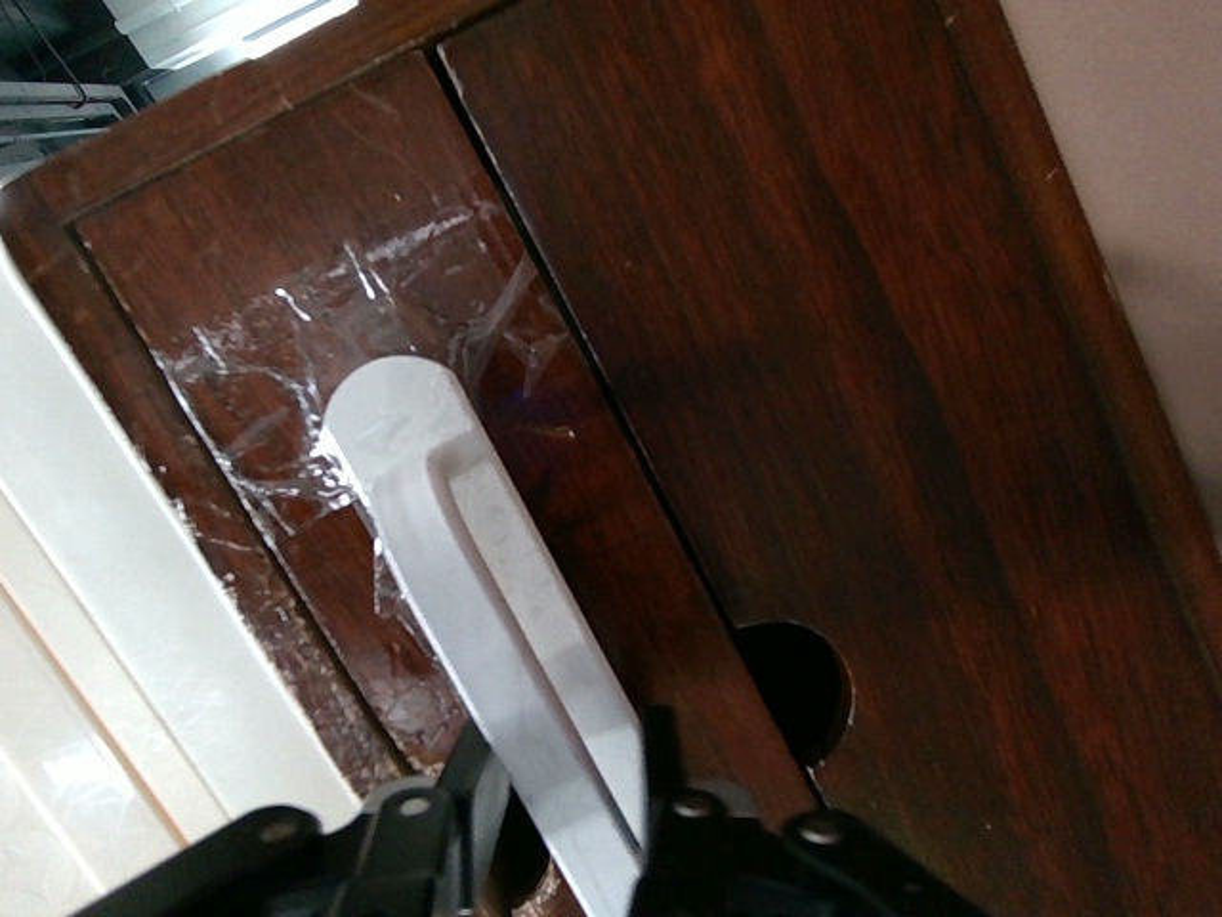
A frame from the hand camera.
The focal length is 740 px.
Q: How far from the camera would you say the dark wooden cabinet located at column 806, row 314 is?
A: 16.3 cm
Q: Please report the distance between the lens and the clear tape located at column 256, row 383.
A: 15.4 cm
